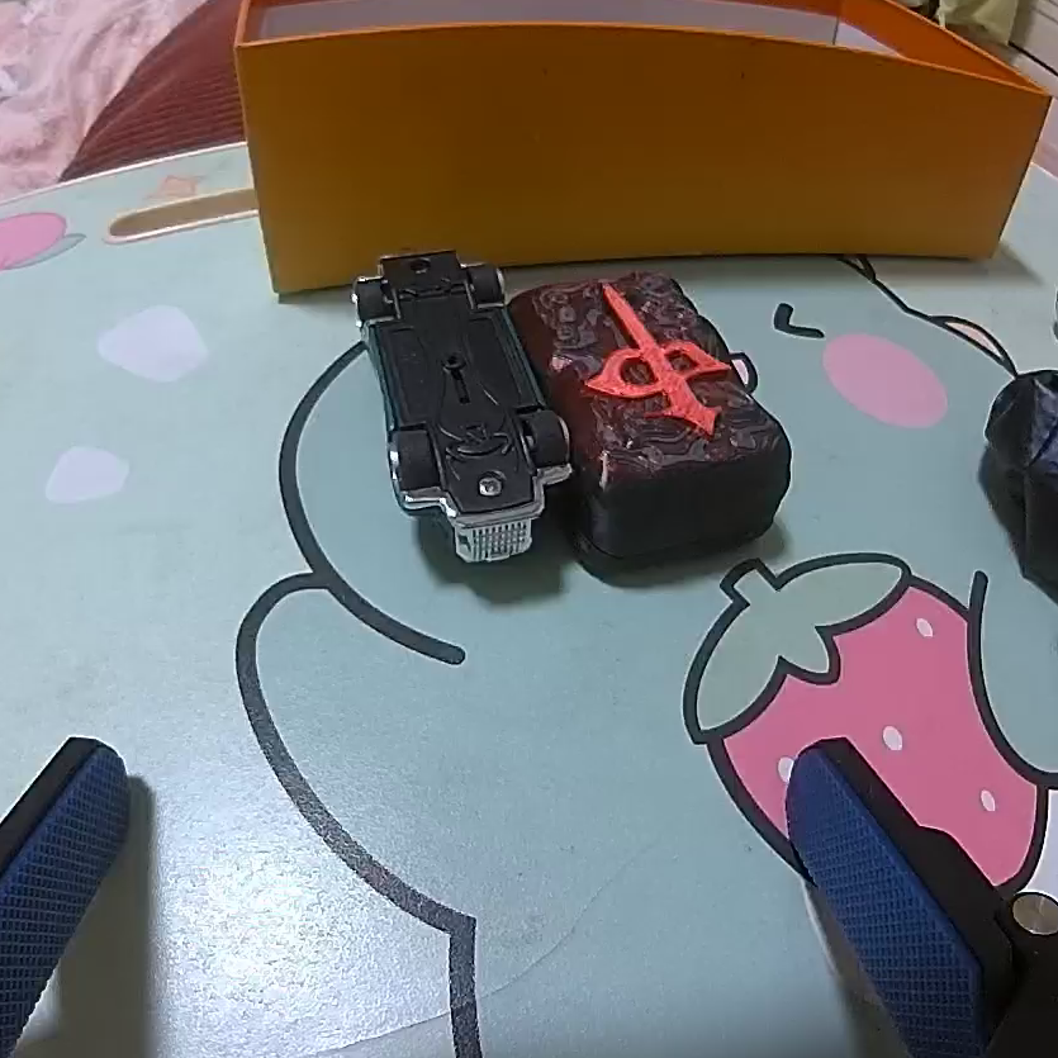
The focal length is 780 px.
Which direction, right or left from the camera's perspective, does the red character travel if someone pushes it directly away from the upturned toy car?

right

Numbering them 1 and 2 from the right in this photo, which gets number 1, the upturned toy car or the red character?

the red character

